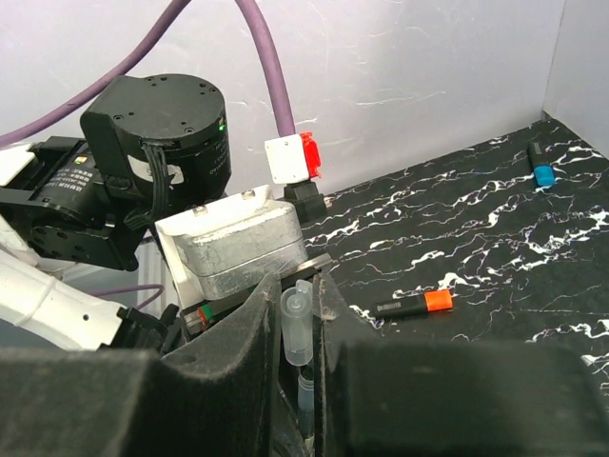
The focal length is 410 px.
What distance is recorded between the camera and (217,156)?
0.707ft

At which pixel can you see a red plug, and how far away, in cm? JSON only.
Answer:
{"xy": [308, 155], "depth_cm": 16.2}

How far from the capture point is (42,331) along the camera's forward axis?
434 millimetres

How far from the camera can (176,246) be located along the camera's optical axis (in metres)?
0.161

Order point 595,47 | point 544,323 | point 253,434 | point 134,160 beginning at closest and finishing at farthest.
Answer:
point 253,434 < point 134,160 < point 544,323 < point 595,47

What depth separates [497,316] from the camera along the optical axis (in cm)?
53.5

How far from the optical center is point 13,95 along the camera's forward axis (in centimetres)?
55.9

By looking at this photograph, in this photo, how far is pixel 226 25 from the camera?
22.09 inches

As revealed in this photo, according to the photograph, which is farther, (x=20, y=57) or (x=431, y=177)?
(x=431, y=177)

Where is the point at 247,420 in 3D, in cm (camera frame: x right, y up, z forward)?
(-1.0, -3.4, 7.3)

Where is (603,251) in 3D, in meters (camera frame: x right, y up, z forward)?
(0.422, -0.033, 0.561)

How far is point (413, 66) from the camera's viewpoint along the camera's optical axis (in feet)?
2.192

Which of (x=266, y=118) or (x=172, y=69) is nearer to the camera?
(x=172, y=69)

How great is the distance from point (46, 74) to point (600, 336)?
2.564 ft

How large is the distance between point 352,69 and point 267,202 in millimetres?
554

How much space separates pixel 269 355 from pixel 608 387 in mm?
518

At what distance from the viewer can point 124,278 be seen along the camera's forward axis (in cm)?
73.5

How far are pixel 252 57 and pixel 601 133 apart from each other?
0.589 metres
